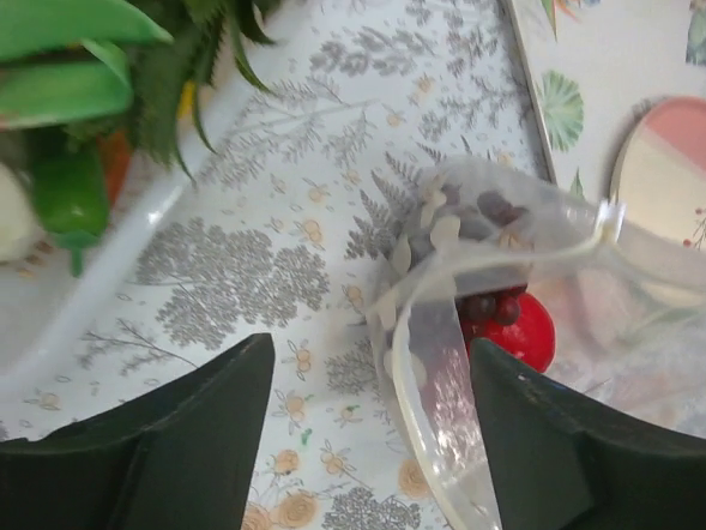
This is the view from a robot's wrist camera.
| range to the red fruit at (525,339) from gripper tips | 8 inches |
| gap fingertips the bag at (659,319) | 18 inches |
